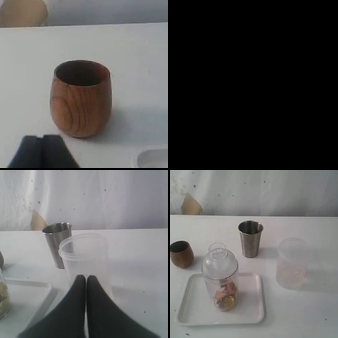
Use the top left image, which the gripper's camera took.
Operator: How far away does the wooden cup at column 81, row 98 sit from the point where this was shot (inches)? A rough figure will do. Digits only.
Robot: 15
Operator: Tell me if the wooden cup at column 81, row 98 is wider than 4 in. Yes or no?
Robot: No.
